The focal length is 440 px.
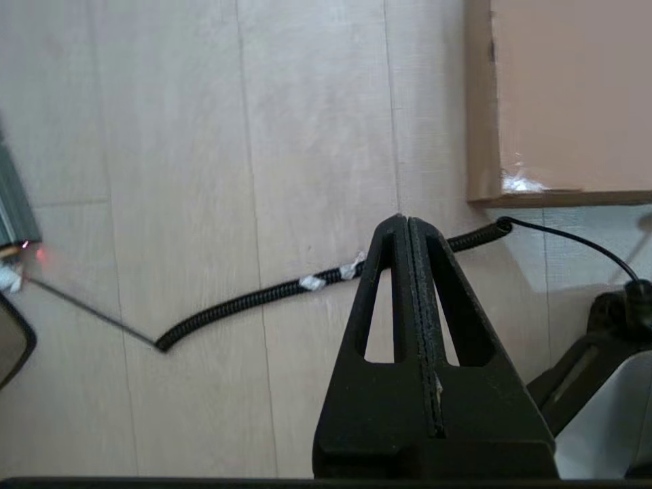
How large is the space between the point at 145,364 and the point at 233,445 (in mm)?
178

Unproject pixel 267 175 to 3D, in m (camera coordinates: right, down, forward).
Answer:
(-0.085, -0.102, 0.664)

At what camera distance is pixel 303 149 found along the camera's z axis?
0.66m

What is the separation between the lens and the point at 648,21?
45.1 cm

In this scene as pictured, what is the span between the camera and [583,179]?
458 mm

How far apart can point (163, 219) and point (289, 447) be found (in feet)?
1.27

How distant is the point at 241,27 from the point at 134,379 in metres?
0.54

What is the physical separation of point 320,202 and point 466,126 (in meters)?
0.24

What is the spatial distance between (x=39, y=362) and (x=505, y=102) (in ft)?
2.44

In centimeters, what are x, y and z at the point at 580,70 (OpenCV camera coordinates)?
(28.1, -19.3, 46.0)

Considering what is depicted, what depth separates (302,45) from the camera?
2.175ft

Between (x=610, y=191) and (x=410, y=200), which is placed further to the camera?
(x=410, y=200)

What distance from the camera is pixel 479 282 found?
1.978 feet

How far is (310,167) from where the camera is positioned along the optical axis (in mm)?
657

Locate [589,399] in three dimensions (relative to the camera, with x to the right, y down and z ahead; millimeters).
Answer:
(241, 142, 377)

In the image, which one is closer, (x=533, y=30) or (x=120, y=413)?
(x=533, y=30)

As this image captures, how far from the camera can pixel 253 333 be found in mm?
647

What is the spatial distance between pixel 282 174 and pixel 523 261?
0.37m

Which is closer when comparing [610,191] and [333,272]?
[610,191]

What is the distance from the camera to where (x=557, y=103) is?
1.522ft

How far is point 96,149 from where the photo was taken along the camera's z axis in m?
0.69
